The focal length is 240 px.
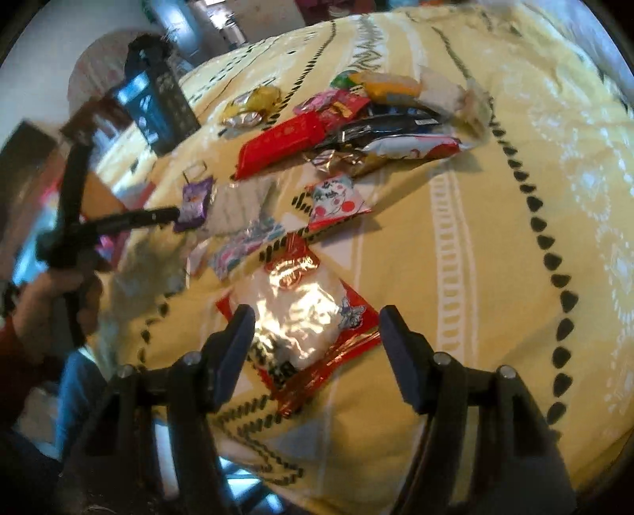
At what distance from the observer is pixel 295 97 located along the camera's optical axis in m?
0.359

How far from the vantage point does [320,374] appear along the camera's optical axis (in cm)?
12.9

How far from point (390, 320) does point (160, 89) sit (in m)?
0.497

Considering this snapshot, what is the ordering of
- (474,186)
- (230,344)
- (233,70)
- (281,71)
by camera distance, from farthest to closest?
1. (233,70)
2. (281,71)
3. (474,186)
4. (230,344)

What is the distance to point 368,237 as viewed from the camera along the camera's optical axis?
176 mm

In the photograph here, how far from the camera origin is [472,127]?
0.619 ft

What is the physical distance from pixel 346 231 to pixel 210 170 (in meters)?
0.230

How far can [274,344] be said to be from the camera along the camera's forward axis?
14.1 cm

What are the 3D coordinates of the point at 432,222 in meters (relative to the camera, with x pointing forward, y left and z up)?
(0.166, -0.090, 0.022)

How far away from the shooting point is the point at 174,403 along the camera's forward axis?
51 mm

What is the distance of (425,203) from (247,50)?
113.8 centimetres

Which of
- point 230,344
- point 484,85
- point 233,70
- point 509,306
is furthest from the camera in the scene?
point 233,70

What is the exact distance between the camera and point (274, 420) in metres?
0.122

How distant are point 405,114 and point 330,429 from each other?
10.60 inches

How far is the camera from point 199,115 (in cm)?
46.1

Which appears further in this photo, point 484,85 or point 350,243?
point 484,85

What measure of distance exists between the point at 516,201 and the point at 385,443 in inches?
7.99

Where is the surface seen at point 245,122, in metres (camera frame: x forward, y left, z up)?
(0.331, 0.104, 0.202)

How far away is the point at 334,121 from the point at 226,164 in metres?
0.154

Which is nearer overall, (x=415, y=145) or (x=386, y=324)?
(x=386, y=324)

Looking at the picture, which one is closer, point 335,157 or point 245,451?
point 245,451

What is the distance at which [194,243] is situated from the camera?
23.7cm

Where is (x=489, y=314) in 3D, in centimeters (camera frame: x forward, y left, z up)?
(11.9, -11.0, -3.9)
